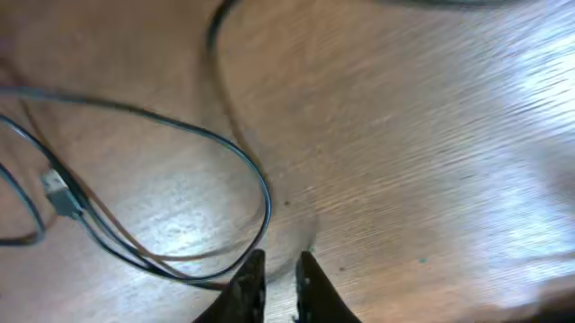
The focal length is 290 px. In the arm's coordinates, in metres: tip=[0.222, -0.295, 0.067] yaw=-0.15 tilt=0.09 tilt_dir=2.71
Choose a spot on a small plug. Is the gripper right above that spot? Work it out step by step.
Small plug: pixel (62, 192)
Going straight down, the gripper lands at: (297, 167)
Gap right in the picture ≈ -0.150 m
Gap up in the picture ≈ -0.026 m
Picture right, in the arm's axes = (cos(yaw), sin(yaw)) = (cos(-0.15), sin(-0.15)) = (0.989, -0.149)
Picture up, in the arm's axes = (-sin(yaw), cos(yaw)) = (0.149, 0.989)
Move = gap right × picture right + gap up × picture up = -0.150 × (0.989, -0.149) + (-0.026) × (0.149, 0.989) = (-0.152, -0.003) m
Goal = tip + move = (0.222, -0.295) + (-0.152, -0.003) = (0.070, -0.298) m
Distance to move = √((-0.152)² + (-0.003)²) = 0.152 m
Lined up (within 0.02 m)? 0.152 ≥ 0.02, so no
